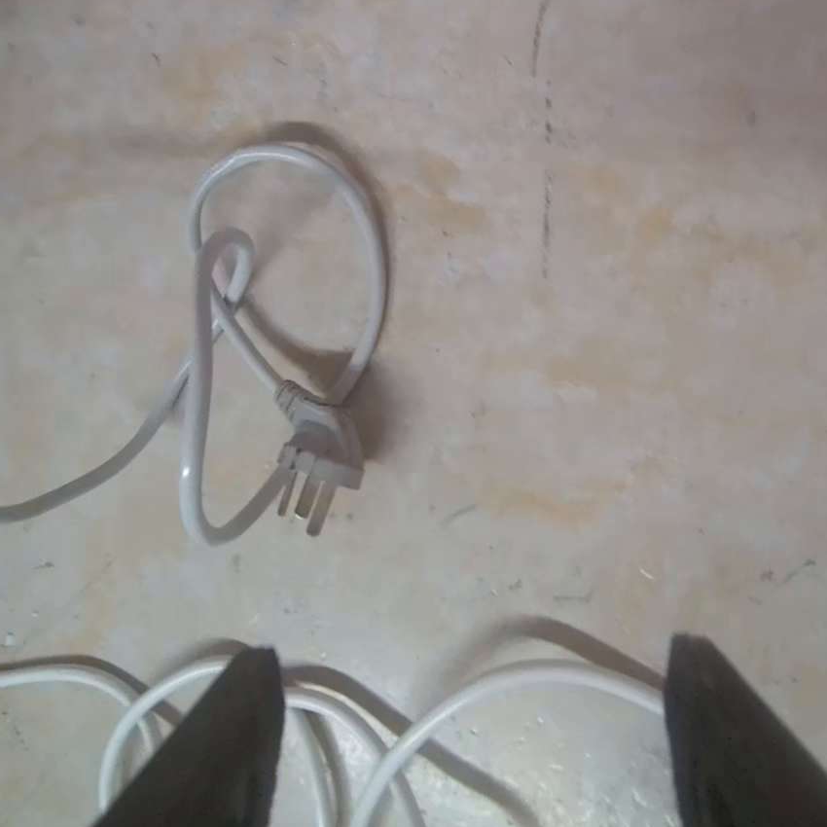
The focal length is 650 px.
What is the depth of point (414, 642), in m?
0.277
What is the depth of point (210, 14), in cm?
34.9
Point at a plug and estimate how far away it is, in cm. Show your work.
Location: (319, 451)
Endpoints: (318, 399), (320, 532)
Span in pixels = √((320 - 318)² + (532 - 399)²) = 133 px
Physical span ≈ 5.8 cm
Depth = focal length · physical span / span in pixels = 650 · 5.8 / 133 = 28.3 cm
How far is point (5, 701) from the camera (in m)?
0.352
